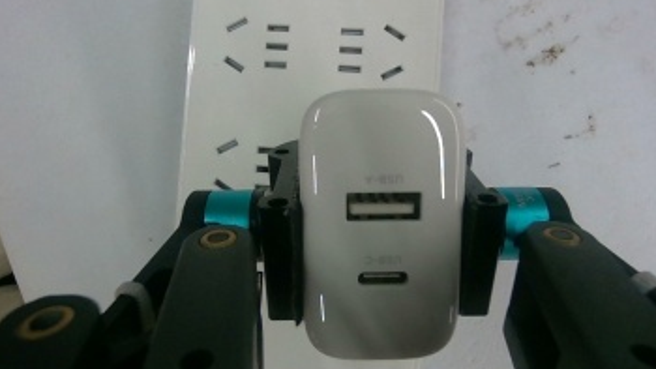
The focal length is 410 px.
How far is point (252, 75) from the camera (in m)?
0.14
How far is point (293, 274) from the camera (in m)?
0.09
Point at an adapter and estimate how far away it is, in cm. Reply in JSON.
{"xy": [381, 165], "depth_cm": 8.7}
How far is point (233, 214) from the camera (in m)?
0.09
